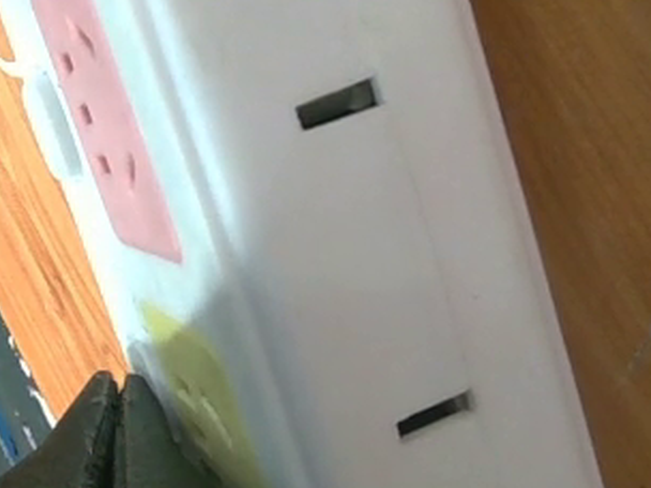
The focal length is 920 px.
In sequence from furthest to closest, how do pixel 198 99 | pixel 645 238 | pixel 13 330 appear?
pixel 13 330, pixel 645 238, pixel 198 99

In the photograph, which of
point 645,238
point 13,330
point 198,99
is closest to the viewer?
point 198,99

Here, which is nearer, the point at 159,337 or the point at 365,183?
the point at 365,183

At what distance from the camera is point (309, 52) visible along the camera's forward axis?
0.073 m

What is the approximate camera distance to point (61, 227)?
0.229 m

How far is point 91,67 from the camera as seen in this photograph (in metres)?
0.089

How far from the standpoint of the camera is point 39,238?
0.243 metres

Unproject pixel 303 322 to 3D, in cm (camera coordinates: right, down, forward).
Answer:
(-0.2, 0.6, 7.5)

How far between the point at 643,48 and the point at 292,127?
0.138ft

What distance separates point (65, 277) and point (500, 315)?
0.178m

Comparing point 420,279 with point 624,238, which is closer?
point 420,279

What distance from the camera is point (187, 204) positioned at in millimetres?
77

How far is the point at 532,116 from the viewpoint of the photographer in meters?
0.110

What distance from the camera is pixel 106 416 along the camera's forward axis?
0.117 m

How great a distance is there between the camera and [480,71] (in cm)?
7.8

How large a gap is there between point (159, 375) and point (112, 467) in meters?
0.020

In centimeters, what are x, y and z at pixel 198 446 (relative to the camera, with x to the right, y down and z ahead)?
(-1.5, 2.4, 10.9)

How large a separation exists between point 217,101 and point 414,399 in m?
0.030

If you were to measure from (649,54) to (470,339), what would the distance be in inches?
1.44

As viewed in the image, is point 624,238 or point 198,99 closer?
point 198,99

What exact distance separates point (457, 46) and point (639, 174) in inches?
1.37

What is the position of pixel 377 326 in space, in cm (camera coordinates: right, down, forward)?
(0.4, 0.7, 7.7)

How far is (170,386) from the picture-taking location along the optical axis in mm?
114
